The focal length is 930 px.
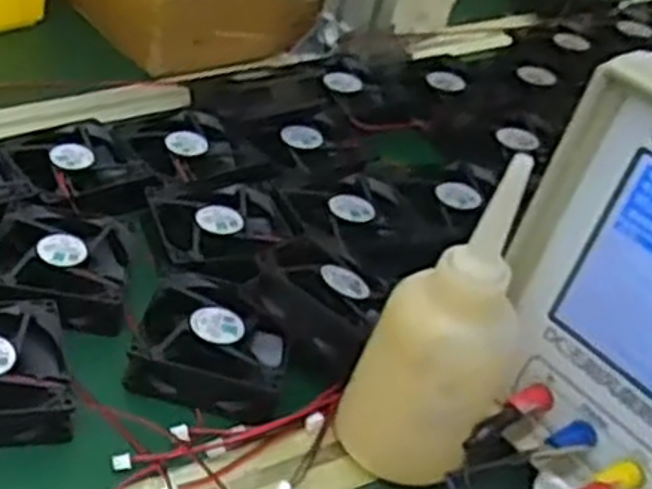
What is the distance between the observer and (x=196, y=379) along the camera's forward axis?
18.32 inches

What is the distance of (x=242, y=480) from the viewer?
1.449ft

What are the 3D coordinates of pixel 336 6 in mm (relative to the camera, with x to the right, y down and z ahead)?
(1, -189, 787)

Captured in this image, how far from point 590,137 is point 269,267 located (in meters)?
0.16

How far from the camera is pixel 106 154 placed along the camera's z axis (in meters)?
0.61

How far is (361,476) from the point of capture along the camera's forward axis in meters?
0.46

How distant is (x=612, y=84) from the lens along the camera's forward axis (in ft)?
1.33

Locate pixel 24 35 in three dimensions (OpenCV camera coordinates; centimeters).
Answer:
(-25.3, -17.9, 75.9)

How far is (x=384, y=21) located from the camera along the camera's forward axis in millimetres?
789

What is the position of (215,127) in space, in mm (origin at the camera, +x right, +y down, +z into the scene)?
(-81, -83, 665)

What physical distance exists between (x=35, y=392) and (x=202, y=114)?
0.985 feet

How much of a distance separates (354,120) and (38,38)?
275mm

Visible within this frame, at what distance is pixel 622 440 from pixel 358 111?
35.0 centimetres

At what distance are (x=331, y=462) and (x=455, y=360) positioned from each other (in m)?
0.09

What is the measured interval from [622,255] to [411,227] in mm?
193

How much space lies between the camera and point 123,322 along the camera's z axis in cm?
50.9

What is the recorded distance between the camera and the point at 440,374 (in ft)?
1.39

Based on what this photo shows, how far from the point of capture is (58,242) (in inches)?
20.31
